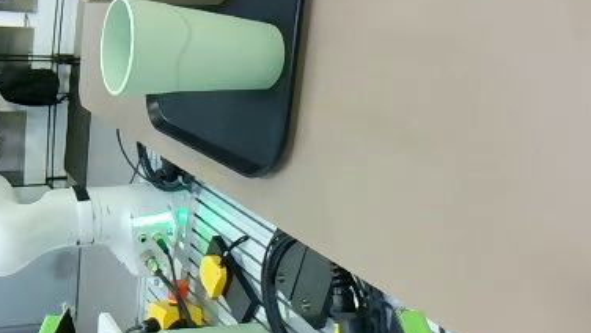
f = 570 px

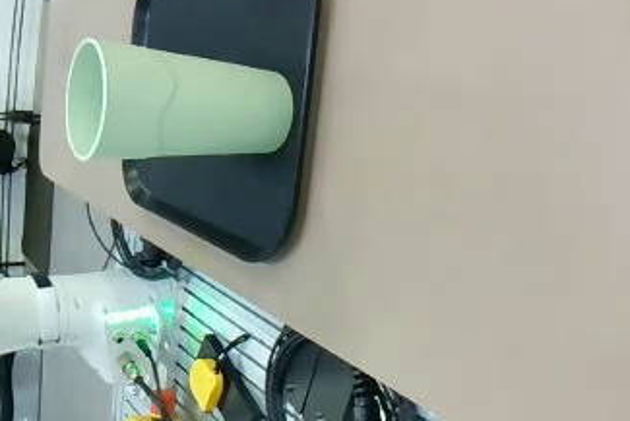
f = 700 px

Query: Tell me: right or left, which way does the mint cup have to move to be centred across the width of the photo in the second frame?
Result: right
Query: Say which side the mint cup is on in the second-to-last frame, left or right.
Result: left
